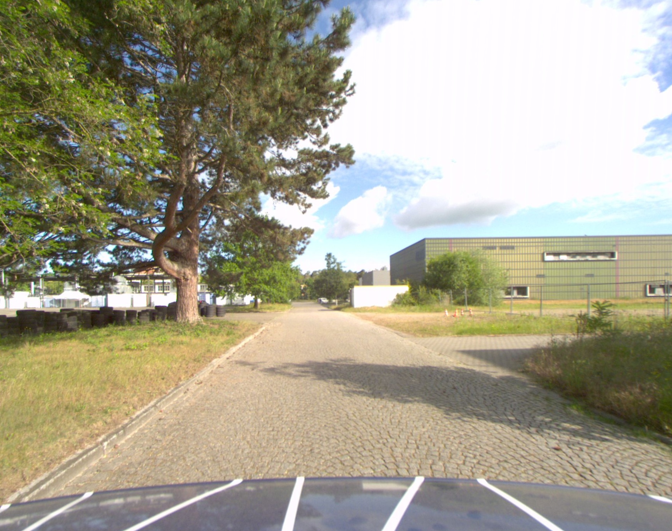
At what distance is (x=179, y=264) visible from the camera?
14.7 metres

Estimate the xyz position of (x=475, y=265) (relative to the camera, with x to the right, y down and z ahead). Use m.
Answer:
(14.90, 0.14, 40.29)

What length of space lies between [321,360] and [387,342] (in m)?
4.53

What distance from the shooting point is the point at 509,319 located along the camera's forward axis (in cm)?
2200

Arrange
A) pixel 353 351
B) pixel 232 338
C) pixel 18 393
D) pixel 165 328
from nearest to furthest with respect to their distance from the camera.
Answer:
pixel 18 393 → pixel 353 351 → pixel 232 338 → pixel 165 328

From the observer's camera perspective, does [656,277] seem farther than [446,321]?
Yes

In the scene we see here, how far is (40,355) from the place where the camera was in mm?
7420

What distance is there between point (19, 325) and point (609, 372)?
701 inches

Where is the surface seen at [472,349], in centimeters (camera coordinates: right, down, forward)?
(415, 263, 1117)

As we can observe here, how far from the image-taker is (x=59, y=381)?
5.13 m

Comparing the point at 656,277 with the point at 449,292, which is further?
the point at 656,277

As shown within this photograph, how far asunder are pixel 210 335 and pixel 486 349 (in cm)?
941

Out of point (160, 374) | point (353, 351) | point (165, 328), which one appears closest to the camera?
point (160, 374)

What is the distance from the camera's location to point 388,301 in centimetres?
4080

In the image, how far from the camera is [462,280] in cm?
4355

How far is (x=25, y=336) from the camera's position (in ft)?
34.7

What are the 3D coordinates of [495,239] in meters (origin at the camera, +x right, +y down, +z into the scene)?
(23.96, -3.73, 57.37)

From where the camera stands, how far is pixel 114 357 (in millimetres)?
7273

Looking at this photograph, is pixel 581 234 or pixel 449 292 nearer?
pixel 449 292

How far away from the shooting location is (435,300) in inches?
1547

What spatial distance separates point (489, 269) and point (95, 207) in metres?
40.6

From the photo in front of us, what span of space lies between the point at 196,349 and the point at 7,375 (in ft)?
13.6

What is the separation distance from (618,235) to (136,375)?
70.8 metres
